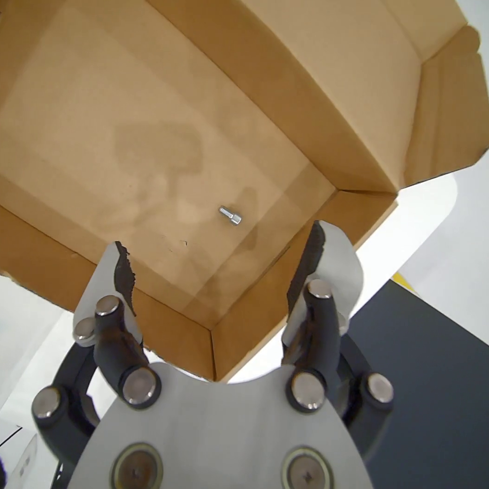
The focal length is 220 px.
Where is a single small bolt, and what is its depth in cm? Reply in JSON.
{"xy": [231, 215], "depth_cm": 20.8}
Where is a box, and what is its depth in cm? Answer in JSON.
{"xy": [81, 116], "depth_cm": 17.2}
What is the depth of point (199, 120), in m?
0.183
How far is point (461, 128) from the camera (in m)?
0.146
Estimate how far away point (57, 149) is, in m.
0.177
